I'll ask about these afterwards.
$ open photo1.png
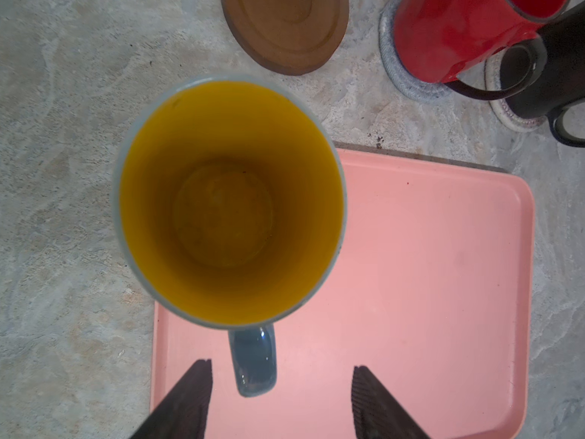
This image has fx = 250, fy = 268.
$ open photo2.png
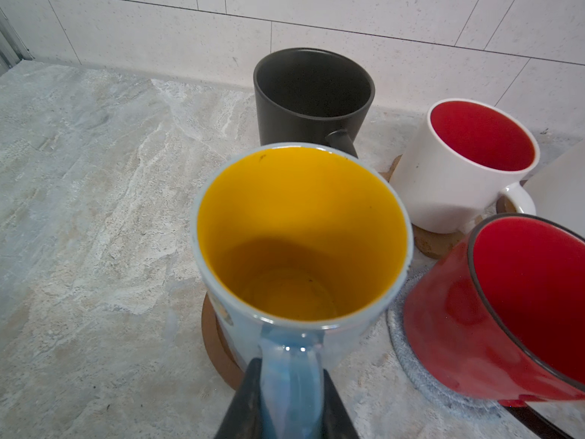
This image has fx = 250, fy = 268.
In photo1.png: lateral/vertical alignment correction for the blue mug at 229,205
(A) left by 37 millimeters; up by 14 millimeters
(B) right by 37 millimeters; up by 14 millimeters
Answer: A
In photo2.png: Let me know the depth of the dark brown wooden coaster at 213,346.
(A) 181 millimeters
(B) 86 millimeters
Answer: A
